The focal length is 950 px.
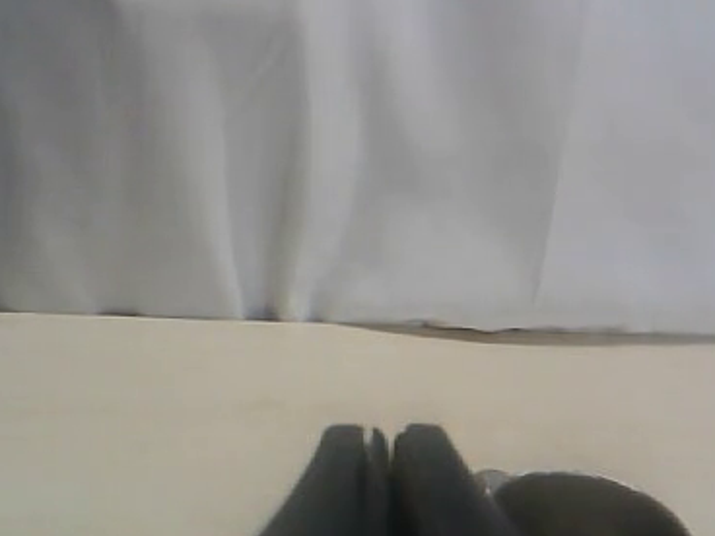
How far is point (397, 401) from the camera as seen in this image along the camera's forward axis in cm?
62.3

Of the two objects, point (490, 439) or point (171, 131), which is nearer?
point (490, 439)

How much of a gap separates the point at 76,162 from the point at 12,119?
0.049 metres

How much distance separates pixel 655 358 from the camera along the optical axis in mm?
704

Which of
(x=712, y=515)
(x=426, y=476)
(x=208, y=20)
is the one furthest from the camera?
(x=208, y=20)

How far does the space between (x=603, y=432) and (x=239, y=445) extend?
8.96 inches

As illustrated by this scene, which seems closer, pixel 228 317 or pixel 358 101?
pixel 358 101

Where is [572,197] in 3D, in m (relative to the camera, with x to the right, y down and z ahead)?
(0.155, -0.051, 0.686)

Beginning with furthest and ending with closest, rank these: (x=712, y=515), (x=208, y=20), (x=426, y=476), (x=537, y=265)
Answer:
1. (x=537, y=265)
2. (x=208, y=20)
3. (x=712, y=515)
4. (x=426, y=476)

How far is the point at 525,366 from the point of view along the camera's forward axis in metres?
0.679

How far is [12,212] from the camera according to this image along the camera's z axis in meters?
0.690

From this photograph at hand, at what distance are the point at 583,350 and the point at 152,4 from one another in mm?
392

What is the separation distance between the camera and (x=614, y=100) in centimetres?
66.4

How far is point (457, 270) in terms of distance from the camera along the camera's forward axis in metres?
0.703

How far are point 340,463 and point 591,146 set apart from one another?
0.607 meters

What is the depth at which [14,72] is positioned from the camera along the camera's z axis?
2.160ft

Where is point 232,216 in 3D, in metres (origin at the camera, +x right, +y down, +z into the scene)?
(-0.091, -0.038, 0.702)

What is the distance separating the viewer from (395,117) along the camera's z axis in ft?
2.180

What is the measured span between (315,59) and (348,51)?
23 millimetres

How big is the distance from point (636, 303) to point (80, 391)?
1.329ft

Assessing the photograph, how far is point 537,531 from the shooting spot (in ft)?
1.343

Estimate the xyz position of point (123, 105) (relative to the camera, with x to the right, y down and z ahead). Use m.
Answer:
(-0.161, -0.111, 0.669)

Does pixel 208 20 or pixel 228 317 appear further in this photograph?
pixel 228 317
